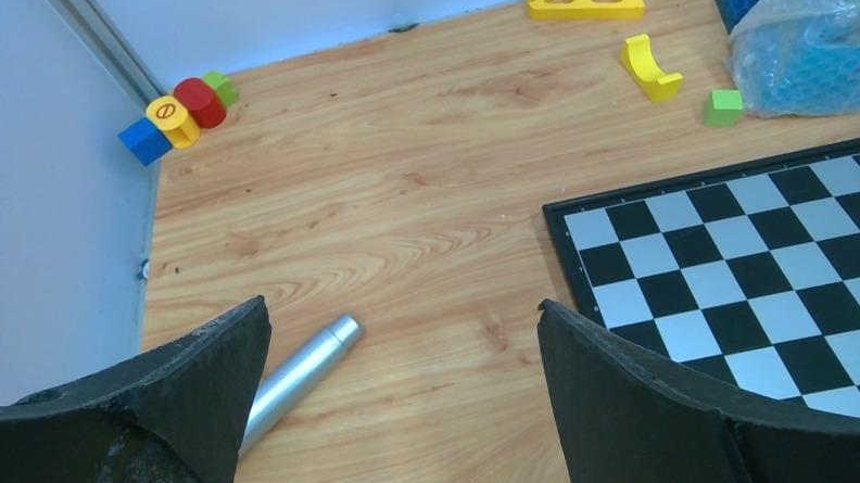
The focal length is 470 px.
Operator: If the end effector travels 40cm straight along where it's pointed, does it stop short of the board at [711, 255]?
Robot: No
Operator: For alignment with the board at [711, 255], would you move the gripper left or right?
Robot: right
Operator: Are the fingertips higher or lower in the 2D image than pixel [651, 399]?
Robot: Higher
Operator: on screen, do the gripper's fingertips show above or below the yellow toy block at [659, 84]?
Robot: Below
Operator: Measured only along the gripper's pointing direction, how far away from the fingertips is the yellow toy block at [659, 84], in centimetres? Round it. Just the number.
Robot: 35
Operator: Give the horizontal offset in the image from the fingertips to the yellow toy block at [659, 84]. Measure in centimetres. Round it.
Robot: 25 to the right
